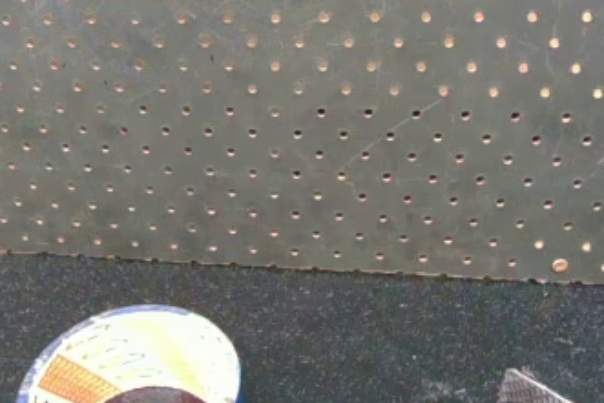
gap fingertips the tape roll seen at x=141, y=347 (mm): 189
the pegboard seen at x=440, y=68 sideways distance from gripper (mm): right: 111
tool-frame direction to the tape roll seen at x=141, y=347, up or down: down
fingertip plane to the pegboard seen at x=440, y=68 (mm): 238
